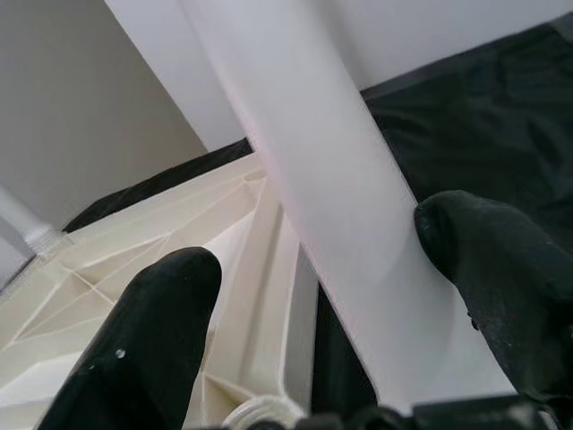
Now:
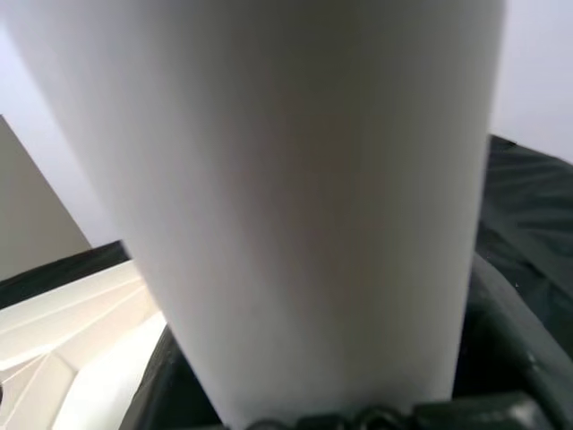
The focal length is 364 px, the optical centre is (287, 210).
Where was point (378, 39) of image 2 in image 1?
out of view
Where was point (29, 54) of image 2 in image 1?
out of view
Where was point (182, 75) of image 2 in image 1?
out of view
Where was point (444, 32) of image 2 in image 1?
out of view
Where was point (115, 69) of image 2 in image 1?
out of view
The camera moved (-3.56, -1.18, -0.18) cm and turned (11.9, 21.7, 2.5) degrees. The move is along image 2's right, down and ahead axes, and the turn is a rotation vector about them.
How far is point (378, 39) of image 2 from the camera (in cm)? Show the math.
In image 1: out of view, so can't triangulate
Estimated depth ≈ 4.1 cm
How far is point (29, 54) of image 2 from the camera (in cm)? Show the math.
In image 1: out of view, so can't triangulate
Estimated depth ≈ 4.6 cm
